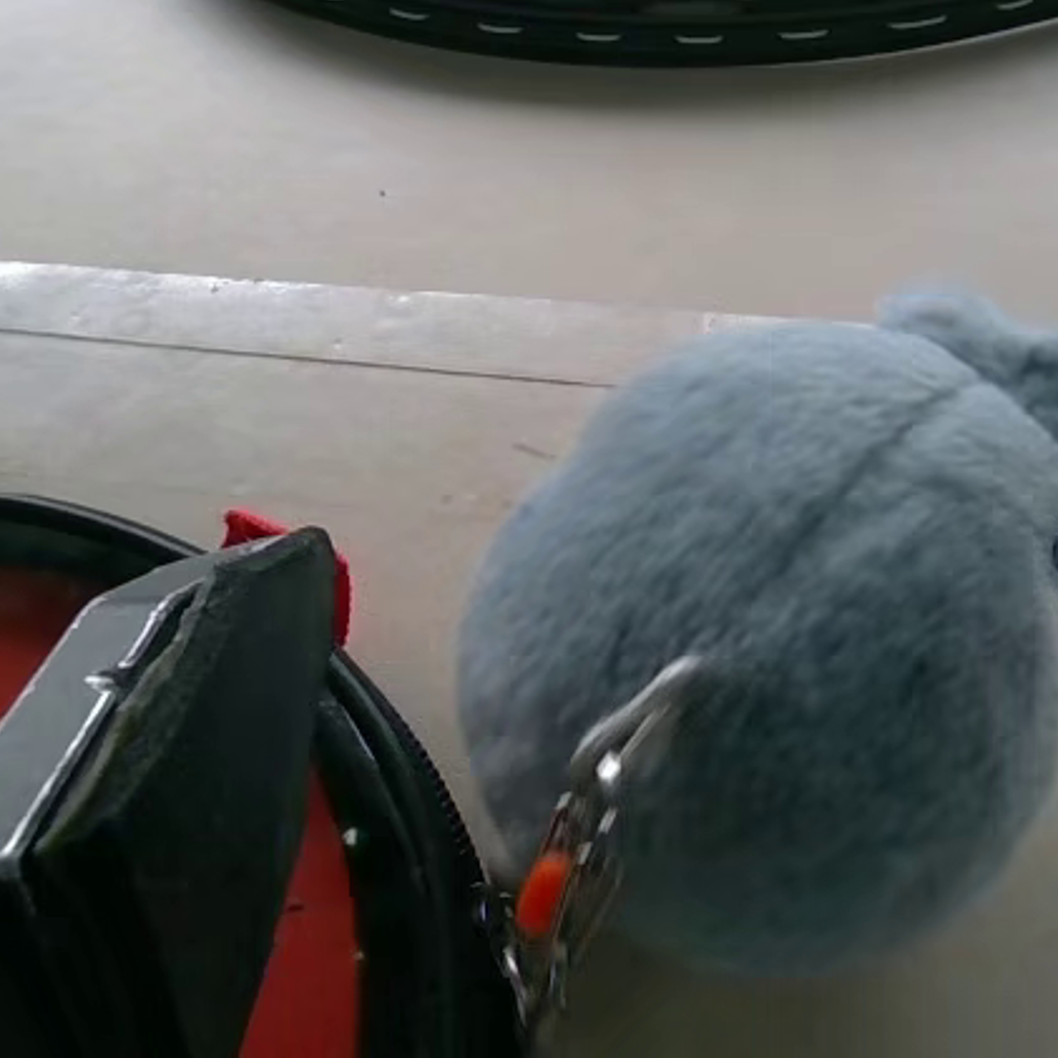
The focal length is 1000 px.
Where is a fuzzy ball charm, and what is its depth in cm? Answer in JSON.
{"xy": [795, 632], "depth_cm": 8.8}
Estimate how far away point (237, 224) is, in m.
0.215
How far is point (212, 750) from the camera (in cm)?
6.9
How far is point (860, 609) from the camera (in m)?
0.089
